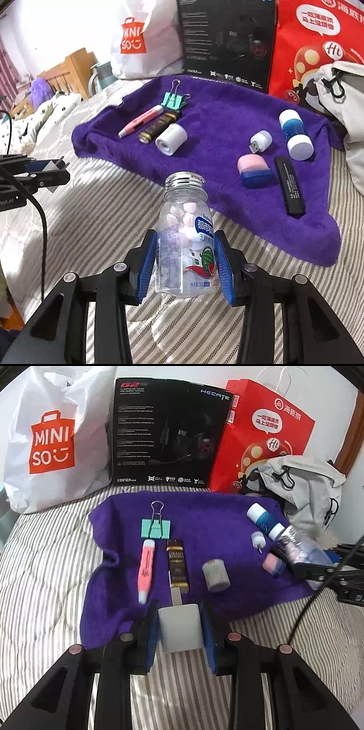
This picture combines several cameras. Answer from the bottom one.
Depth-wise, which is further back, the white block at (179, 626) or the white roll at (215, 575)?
The white roll, I'd say.
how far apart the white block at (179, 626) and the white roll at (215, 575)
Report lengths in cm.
Looks like 11.1 centimetres.
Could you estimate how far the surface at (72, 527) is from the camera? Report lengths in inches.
Roughly 9.7 inches from the viewpoint.
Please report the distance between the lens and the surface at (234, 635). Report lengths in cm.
Approximately 7.6 centimetres.
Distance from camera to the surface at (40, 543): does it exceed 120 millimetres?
yes
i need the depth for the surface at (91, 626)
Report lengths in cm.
It's about 12.2 centimetres away.
